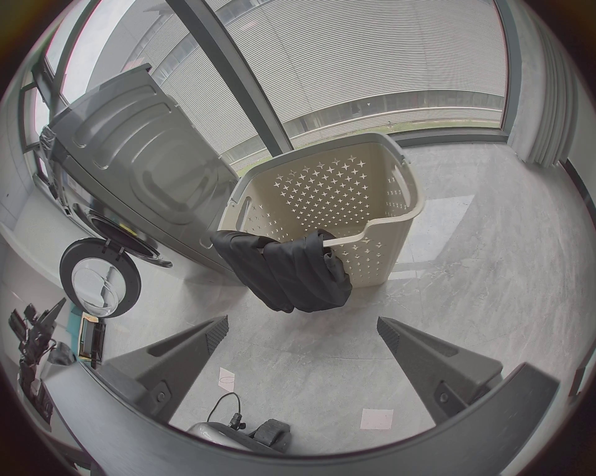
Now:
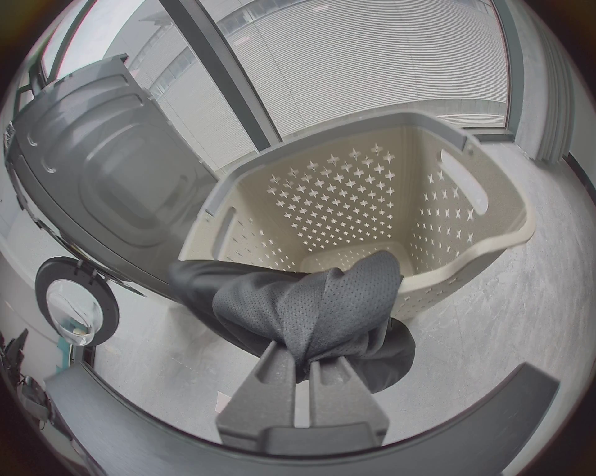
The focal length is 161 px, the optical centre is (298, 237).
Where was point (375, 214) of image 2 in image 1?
[354, 203]
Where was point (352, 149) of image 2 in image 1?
[334, 159]
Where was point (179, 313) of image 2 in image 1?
[195, 284]
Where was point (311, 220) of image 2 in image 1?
[306, 206]
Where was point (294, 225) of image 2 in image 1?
[293, 210]
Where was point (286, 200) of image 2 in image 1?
[287, 191]
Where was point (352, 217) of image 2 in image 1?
[337, 205]
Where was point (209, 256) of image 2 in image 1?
[234, 229]
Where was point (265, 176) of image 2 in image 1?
[273, 175]
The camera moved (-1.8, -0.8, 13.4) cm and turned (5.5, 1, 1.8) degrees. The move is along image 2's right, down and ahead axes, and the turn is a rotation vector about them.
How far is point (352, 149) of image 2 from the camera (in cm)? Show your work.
Match in image 1: (334, 159)
Lens distortion: too large to triangulate
Estimated depth ≈ 24.9 cm
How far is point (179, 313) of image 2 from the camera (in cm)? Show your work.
Match in image 1: (195, 284)
Lens distortion: too large to triangulate
Estimated depth ≈ 62.6 cm
